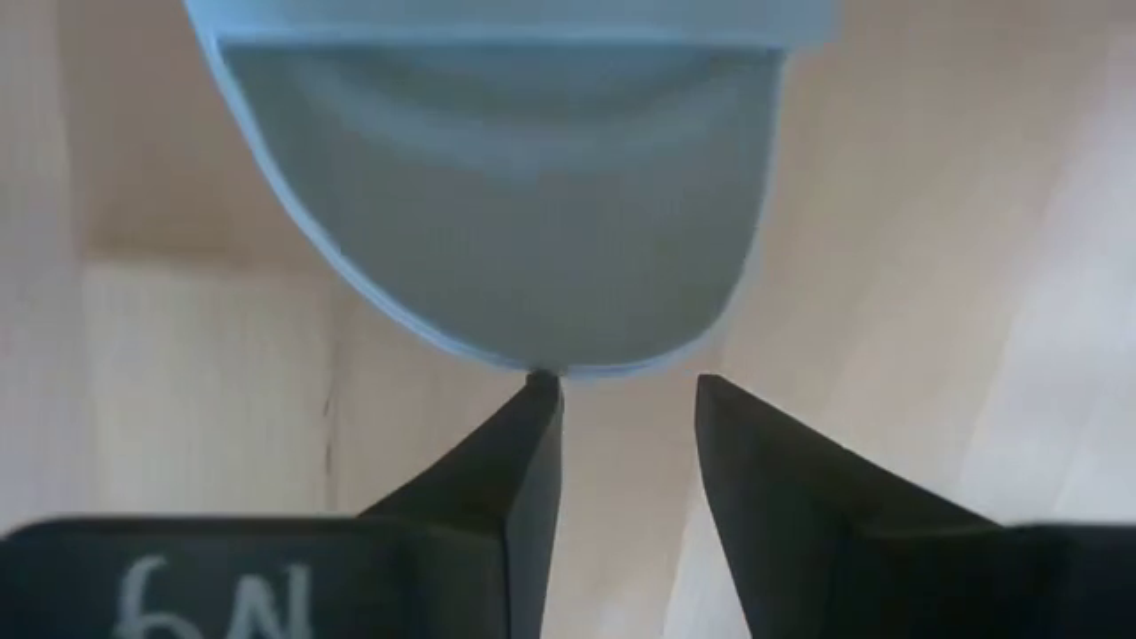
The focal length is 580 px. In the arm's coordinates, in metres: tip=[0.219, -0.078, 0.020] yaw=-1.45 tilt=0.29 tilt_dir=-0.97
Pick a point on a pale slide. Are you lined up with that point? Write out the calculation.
Pale slide: at (515, 196)
Where the gripper would land: (583, 375)
Offset right in the picture ≈ -0.015 m
Offset up in the picture ≈ 0.040 m
Picture right, in the arm's axes = (cos(yaw), sin(yaw)) = (cos(-1.45), sin(-1.45)) = (0.121, -0.993)
Picture up, in the arm's axes = (-sin(yaw), cos(yaw)) = (0.993, 0.121)
Move = offset right × picture right + offset up × picture up = -0.015 × (0.121, -0.993) + 0.040 × (0.993, 0.121) = (0.038, 0.020) m
Goal = tip + move = (0.219, -0.078) + (0.038, 0.020) = (0.257, -0.058) m
Distance to move = √(0.038² + 0.020²) = 0.043 m
Lined up (within 0.02 m)? 0.043 ≥ 0.02, so no
